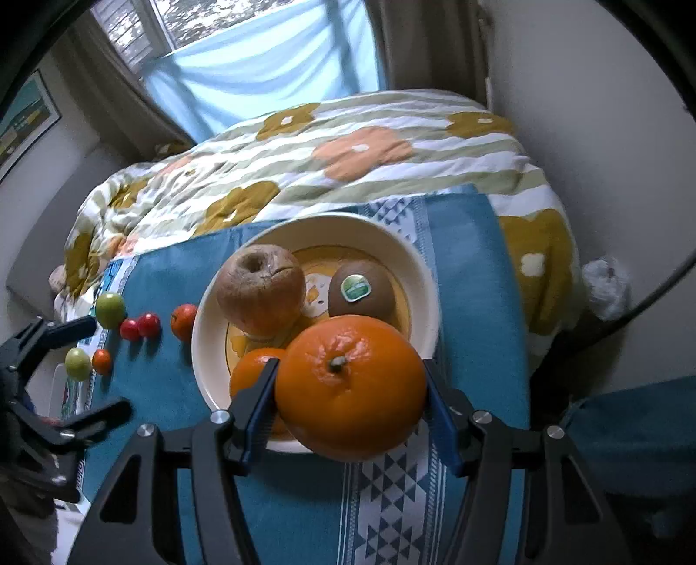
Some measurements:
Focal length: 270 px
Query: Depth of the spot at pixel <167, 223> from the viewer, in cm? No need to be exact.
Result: Estimated at 76 centimetres.
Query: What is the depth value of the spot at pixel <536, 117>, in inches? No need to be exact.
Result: It's 24 inches away.
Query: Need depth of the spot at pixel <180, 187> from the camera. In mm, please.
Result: Close to 840 millimetres.
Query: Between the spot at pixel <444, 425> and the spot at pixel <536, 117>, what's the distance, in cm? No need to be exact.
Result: About 106 centimetres, straight-line.
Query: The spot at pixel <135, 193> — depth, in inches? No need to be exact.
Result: 35 inches.
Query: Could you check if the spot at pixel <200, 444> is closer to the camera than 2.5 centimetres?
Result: No.
